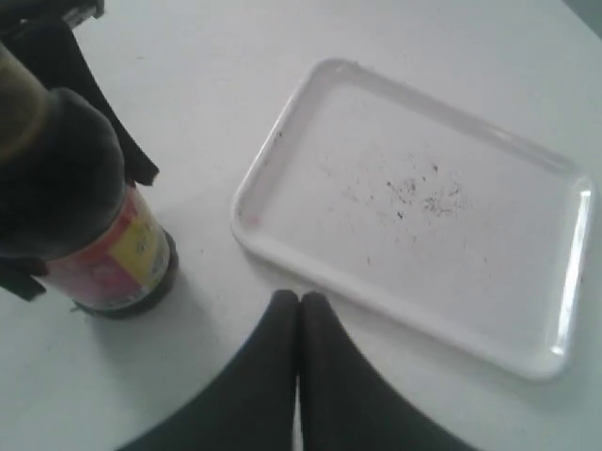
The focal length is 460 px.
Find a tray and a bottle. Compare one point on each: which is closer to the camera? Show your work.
Tray: pixel (420, 211), depth ≈ 36.3 cm
Bottle: pixel (78, 225), depth ≈ 16.8 cm
Depths: 16.8 < 36.3
Closer: bottle
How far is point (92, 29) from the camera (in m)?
0.39
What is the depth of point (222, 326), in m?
0.31
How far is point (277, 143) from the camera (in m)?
0.37
